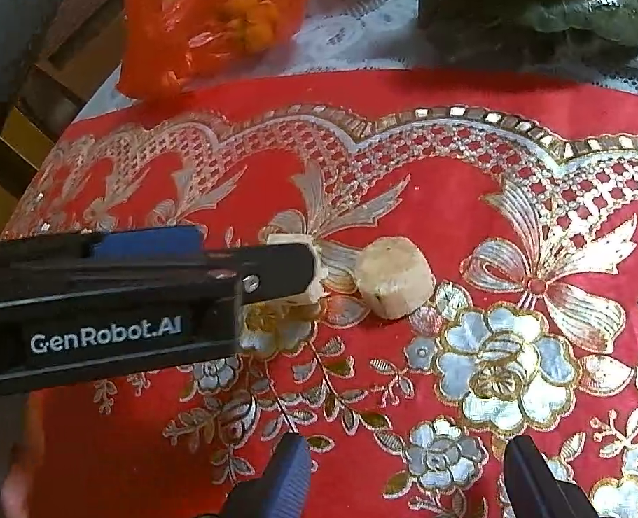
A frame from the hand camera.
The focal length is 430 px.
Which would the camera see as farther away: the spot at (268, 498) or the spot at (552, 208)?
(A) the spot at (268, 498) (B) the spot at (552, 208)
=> (B)
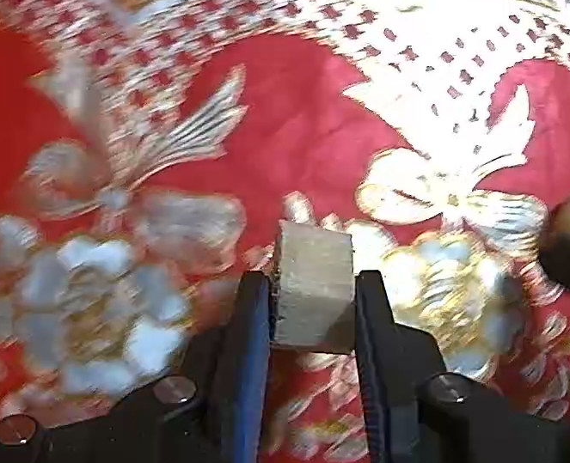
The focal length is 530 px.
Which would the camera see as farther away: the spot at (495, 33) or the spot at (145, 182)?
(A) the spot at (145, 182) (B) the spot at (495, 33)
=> (B)
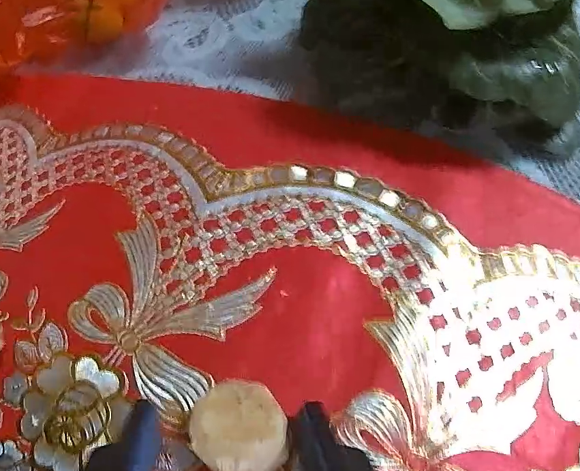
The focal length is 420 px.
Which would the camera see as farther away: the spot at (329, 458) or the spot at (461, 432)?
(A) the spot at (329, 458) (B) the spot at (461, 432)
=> (B)
